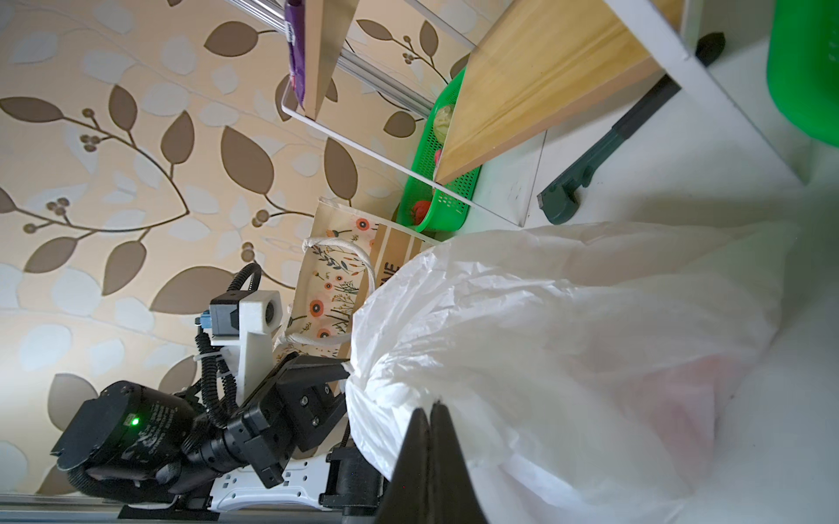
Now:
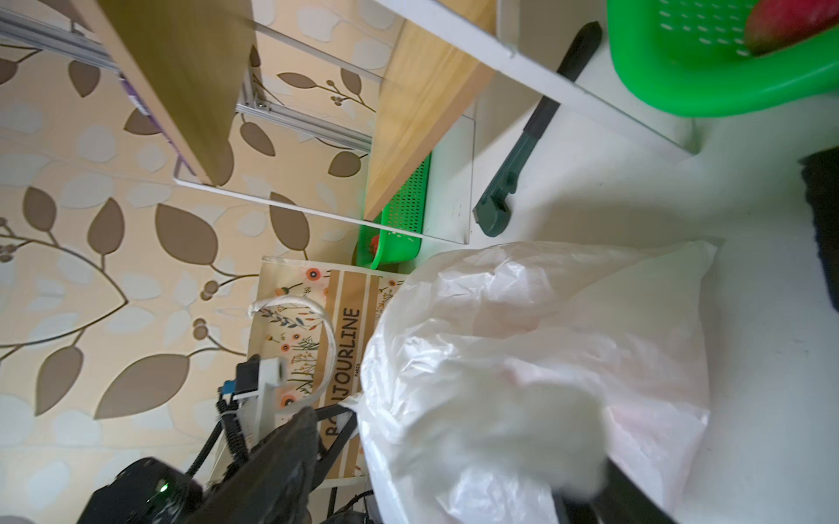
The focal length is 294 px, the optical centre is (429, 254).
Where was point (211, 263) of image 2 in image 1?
[265, 194]
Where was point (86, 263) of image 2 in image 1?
[157, 168]
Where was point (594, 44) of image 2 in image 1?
[714, 55]
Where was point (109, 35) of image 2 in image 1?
out of view
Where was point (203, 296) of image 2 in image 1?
[254, 223]
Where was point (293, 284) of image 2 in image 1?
[343, 229]
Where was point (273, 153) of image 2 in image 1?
[335, 99]
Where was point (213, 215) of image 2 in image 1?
[273, 148]
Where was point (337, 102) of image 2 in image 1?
[408, 60]
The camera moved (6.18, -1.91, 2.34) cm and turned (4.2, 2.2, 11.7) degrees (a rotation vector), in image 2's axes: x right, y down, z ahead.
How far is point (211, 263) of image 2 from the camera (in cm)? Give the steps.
Same point in image 1: (265, 194)
Lens distortion: small
Corrected for the turn = (265, 194) rotated by (-4.2, -2.2, -11.7) degrees = (245, 251)
Shift in x = 245 - 211 = 34 px
Pixels from centre = 245 - 429 = -184 px
Depth = (focal length × move right - pixels from centre × move ahead) / shift = (294 × 6.18 - (-184) × 2.34) / 34 = (1816.92 - (-430.56)) / 34 = 2247.48 / 34 = 66.1 cm
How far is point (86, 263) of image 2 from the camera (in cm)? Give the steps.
Same point in image 1: (157, 168)
Lens distortion: small
Corrected for the turn = (157, 168) rotated by (-4.2, -2.2, -11.7) degrees = (129, 247)
Shift in x = 129 - 86 = 43 px
Pixels from centre = 129 - 429 = -300 px
Depth = (focal length × move right - pixels from centre × move ahead) / shift = (294 × 6.18 - (-300) × 2.34) / 43 = (1816.92 - (-702)) / 43 = 2518.92 / 43 = 58.6 cm
